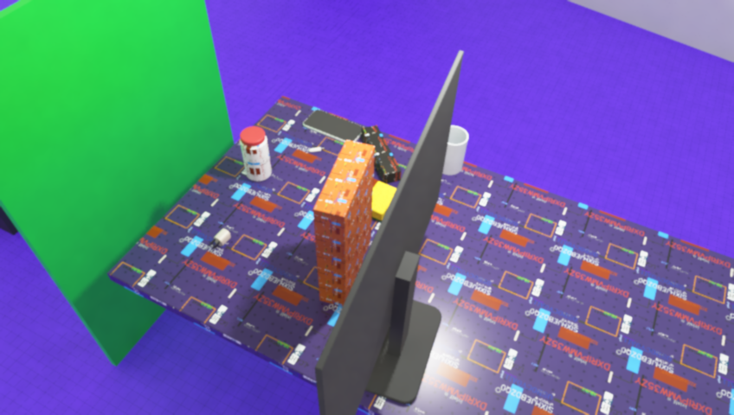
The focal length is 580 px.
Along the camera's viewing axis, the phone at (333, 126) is 1.57 meters out.
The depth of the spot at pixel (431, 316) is 1.19 meters.
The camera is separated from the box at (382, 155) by 1.46 meters.
